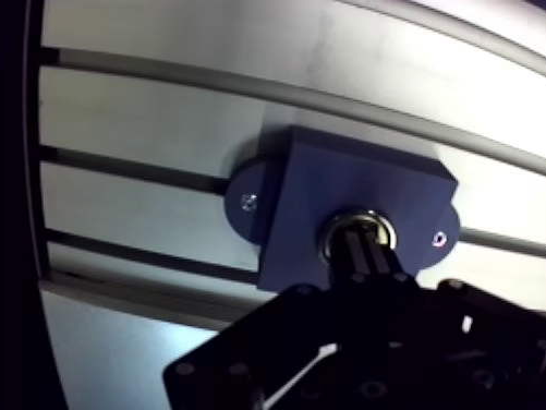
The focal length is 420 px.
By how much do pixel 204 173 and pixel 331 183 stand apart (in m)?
0.062

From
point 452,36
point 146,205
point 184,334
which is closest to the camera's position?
point 452,36

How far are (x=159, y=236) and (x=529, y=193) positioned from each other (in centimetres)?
20.0

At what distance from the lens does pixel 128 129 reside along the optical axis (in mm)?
185

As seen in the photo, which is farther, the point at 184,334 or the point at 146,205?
the point at 184,334

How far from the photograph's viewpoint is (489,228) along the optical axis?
0.208m

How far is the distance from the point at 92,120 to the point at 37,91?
34 millimetres

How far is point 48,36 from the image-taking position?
162 millimetres

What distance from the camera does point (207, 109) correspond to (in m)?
0.181

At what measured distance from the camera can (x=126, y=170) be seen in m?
0.199

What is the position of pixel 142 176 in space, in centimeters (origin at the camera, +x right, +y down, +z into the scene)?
(-6.4, -1.4, 19.9)

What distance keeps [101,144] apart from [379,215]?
0.133 meters

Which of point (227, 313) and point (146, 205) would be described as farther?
point (227, 313)

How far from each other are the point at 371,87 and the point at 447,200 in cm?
6.0

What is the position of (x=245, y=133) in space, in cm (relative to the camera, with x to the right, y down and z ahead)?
(-1.2, -3.2, 18.6)

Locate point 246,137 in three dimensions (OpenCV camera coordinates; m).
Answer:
(-0.012, -0.030, 0.187)

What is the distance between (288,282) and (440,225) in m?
0.081

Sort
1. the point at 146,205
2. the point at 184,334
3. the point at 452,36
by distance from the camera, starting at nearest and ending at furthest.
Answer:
1. the point at 452,36
2. the point at 146,205
3. the point at 184,334

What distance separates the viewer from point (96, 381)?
25.3 cm

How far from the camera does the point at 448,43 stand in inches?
6.43

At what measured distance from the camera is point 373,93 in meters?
0.176

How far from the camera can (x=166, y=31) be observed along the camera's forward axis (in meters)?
0.163

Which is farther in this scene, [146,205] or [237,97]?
[146,205]
